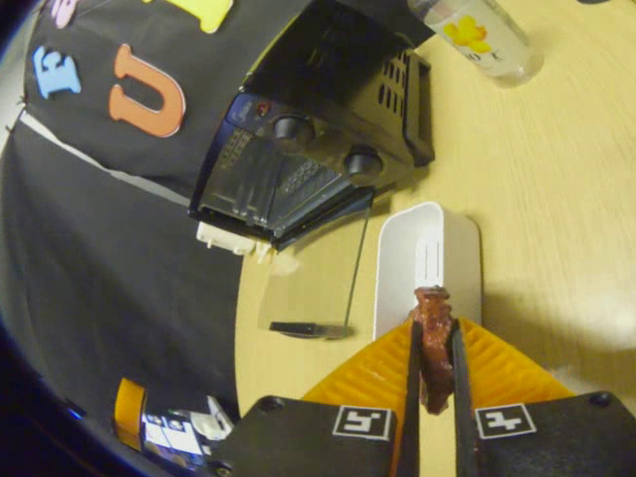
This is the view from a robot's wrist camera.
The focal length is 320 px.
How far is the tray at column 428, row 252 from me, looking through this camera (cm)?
The depth at the tray at column 428, row 252 is 24 centimeters.
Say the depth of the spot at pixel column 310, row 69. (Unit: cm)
The spot at pixel column 310, row 69 has a depth from the camera of 23 centimeters.
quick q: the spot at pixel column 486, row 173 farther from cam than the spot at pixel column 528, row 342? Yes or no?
Yes
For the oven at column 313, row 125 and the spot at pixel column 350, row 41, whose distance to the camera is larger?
Checking the oven at column 313, row 125 against the spot at pixel column 350, row 41, the farther from the camera turns out to be the spot at pixel column 350, row 41.
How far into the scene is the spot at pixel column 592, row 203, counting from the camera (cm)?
The distance from the camera to the spot at pixel column 592, row 203 is 13 centimeters.
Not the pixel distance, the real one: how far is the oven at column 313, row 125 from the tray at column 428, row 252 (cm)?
From the oven at column 313, row 125 to the tray at column 428, row 252 it is 15 centimeters.
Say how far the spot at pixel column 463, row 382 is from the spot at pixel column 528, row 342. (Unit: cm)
The direct distance between the spot at pixel column 463, row 382 and the spot at pixel column 528, row 342 works out to 11 centimeters.
